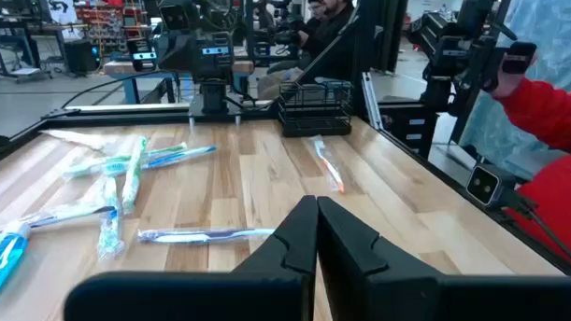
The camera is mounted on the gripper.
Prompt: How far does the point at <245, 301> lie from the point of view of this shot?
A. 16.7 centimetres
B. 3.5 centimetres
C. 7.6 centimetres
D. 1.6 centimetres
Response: B

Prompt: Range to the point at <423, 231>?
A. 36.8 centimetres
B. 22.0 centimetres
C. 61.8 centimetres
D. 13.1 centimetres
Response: A

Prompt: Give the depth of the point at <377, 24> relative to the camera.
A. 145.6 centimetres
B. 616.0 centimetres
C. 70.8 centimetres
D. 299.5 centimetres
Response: C

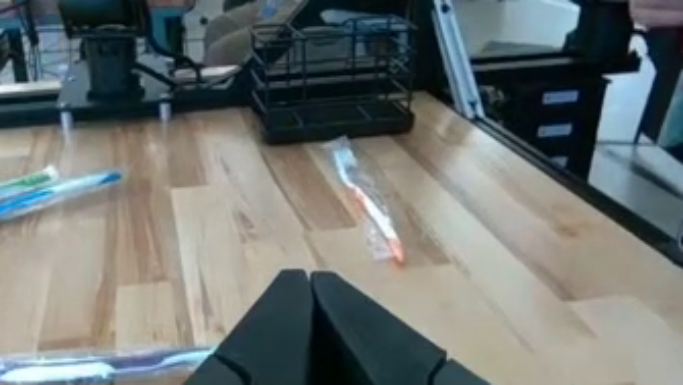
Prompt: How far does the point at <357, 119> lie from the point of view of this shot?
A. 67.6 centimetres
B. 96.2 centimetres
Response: A

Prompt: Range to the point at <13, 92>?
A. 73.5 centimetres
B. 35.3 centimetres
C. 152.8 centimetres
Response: A

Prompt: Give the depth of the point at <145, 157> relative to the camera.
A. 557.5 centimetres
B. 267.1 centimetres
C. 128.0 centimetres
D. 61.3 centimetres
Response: D

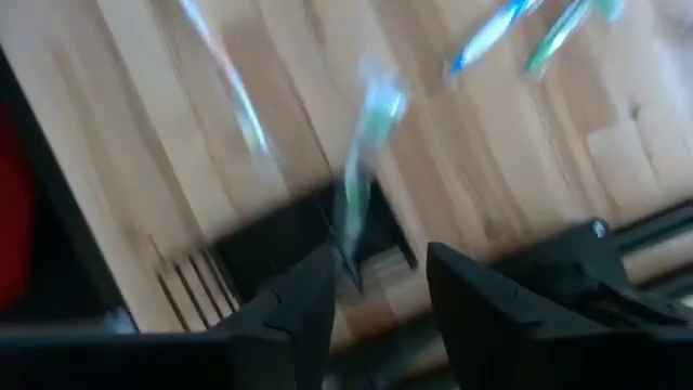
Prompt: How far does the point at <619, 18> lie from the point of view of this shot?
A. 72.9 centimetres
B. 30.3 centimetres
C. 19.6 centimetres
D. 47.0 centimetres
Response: B

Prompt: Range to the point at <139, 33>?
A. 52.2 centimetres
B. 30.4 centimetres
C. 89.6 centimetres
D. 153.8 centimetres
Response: B

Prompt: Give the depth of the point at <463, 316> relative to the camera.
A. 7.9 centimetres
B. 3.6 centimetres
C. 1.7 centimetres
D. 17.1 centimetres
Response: A

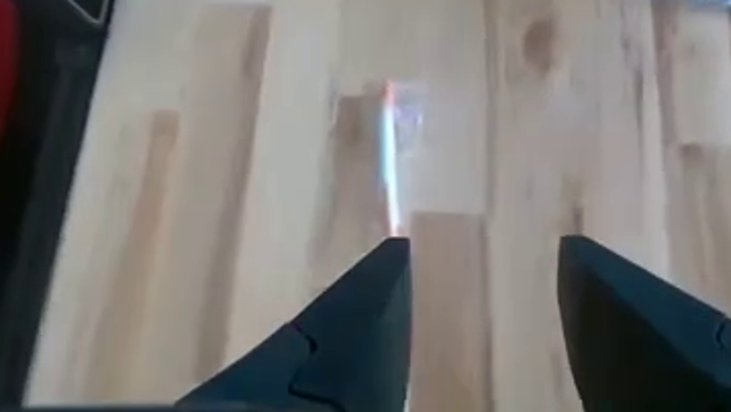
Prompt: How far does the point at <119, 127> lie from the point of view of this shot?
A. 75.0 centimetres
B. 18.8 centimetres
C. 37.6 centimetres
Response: C

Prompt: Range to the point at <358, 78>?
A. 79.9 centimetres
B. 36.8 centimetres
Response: B

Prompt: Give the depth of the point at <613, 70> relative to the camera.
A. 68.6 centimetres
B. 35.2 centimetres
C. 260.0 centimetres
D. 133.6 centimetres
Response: B

